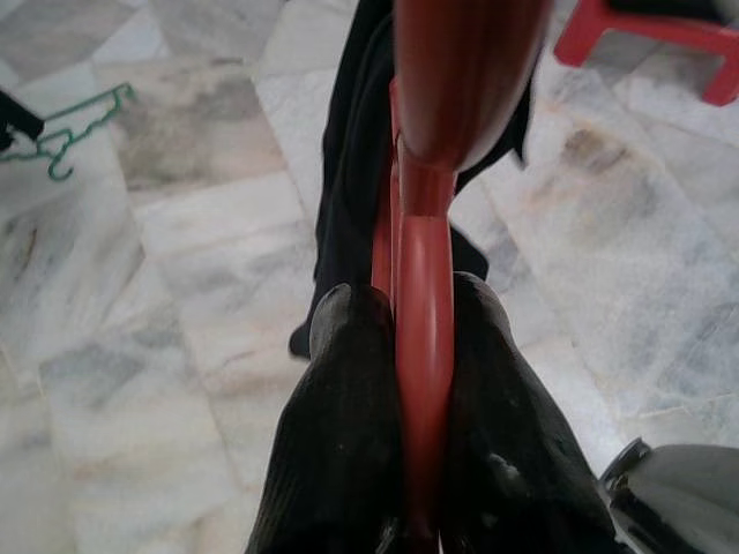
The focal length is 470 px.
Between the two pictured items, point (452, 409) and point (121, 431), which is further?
point (121, 431)

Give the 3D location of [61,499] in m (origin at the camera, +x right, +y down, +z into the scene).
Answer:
(-0.495, 0.352, 0.728)

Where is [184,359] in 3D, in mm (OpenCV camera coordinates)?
(-322, 141, 779)

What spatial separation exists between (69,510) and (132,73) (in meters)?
0.818

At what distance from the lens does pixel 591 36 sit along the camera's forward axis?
88.4 cm

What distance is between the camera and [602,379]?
2.430 ft

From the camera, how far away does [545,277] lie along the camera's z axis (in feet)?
2.712

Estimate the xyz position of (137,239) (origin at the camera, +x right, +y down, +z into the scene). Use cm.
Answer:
(-43.7, -6.6, 84.9)

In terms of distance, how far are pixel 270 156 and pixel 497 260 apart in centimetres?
46.4

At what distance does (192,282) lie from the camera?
81.9 cm

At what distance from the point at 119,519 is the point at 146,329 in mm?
296

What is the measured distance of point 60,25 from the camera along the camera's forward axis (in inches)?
39.50

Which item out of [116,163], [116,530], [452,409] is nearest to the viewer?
[452,409]

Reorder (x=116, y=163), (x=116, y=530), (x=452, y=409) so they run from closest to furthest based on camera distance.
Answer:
(x=452, y=409) → (x=116, y=530) → (x=116, y=163)

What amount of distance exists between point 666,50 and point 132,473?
4.144ft

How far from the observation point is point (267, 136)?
895 millimetres

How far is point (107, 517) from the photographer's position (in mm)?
716

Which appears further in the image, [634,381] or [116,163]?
[116,163]

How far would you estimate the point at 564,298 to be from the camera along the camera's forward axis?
0.799m

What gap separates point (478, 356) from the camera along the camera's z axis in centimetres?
6.5

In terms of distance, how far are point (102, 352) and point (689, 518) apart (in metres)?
0.832

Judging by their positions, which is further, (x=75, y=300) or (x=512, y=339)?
(x=75, y=300)
